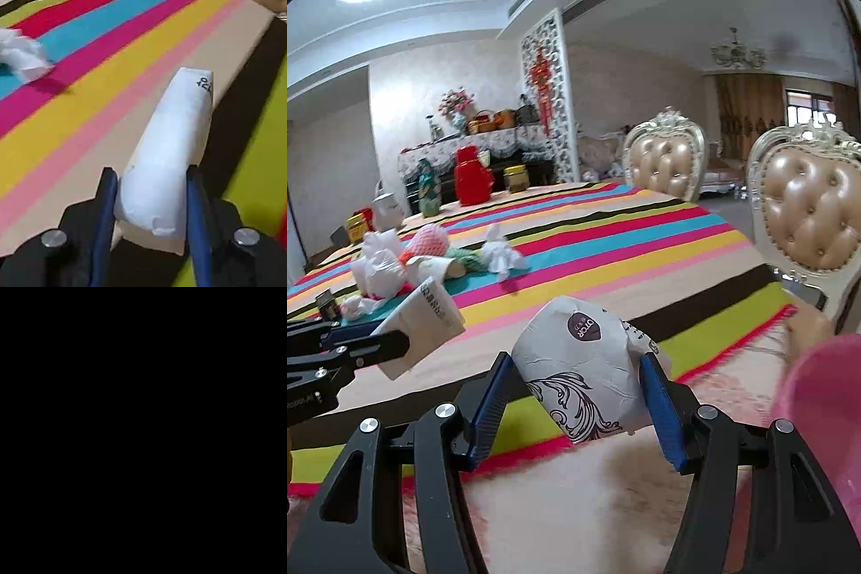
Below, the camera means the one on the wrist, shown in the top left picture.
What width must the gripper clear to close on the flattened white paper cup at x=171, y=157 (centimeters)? ~2.5 centimeters
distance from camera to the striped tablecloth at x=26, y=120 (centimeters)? ~25.9 centimeters
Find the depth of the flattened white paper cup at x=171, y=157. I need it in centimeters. ~11.9 centimeters
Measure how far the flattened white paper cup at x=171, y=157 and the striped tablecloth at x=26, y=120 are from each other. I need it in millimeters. ~179 millimeters
